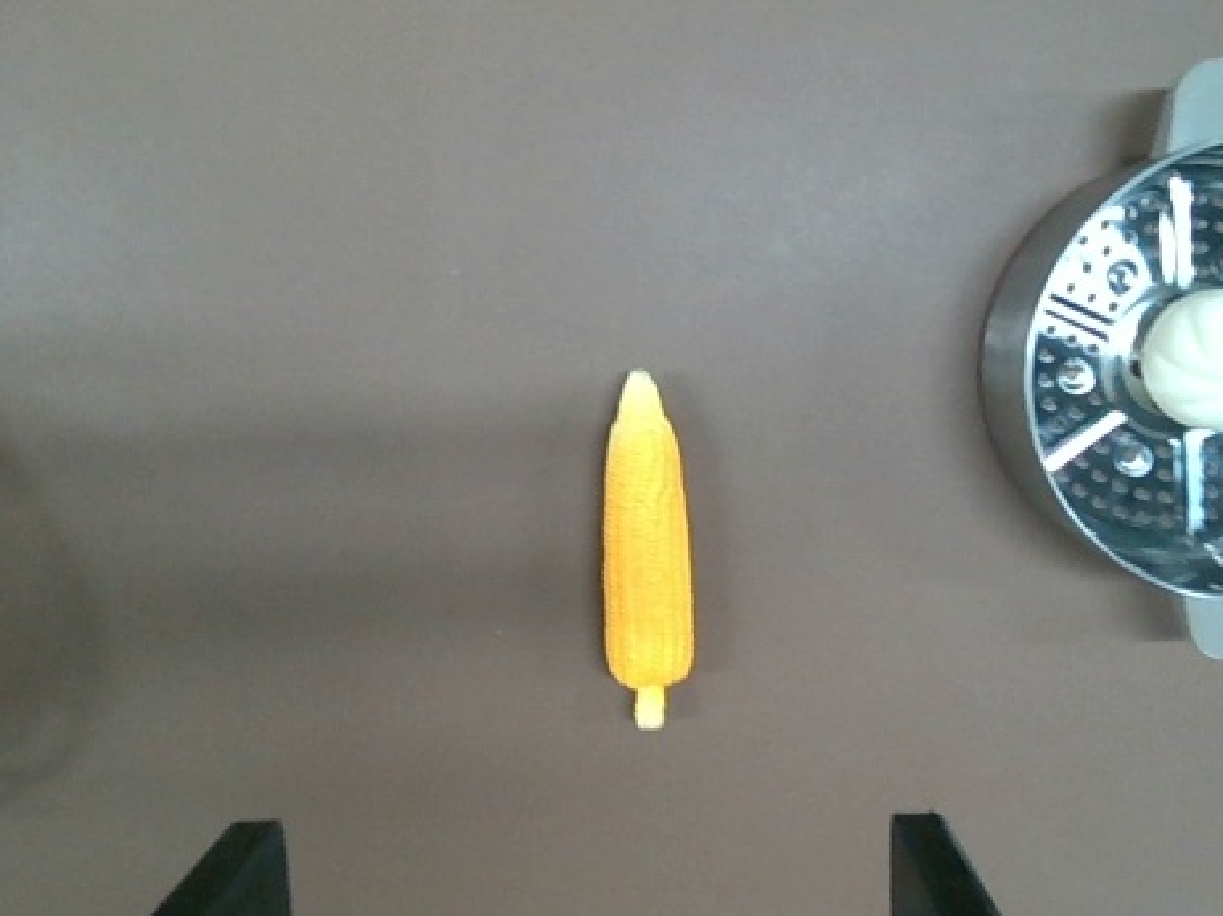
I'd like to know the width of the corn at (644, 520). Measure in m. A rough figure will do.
I'd say 0.05 metres.
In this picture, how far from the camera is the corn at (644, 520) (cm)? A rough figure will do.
The camera is 57 centimetres from the corn at (644, 520).
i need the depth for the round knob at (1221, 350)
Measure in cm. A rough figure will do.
54 centimetres or so.
